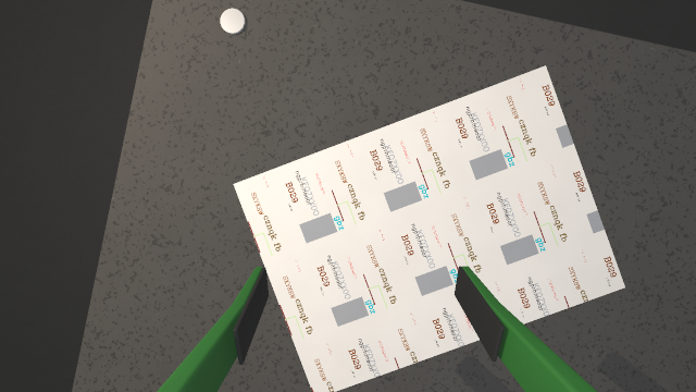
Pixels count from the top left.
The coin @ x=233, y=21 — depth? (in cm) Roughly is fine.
24
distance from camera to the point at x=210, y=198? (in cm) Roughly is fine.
25
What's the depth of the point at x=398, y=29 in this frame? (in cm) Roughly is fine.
24
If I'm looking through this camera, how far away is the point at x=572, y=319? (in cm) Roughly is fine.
25
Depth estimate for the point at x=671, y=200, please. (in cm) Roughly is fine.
24
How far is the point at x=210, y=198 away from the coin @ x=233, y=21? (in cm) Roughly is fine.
16
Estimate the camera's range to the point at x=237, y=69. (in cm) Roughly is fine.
25
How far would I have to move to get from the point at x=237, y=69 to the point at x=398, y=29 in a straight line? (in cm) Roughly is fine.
15
